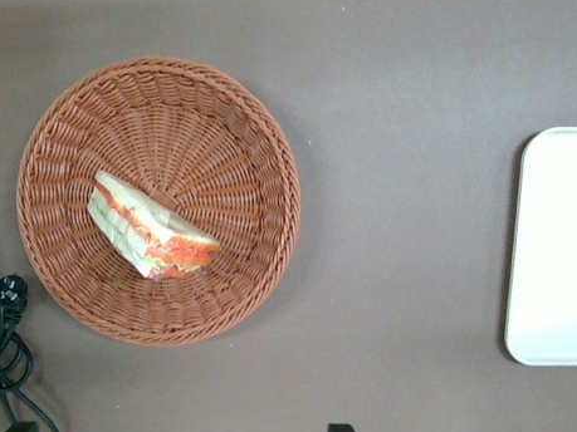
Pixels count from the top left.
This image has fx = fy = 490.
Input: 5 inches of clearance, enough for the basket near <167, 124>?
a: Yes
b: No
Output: b: No
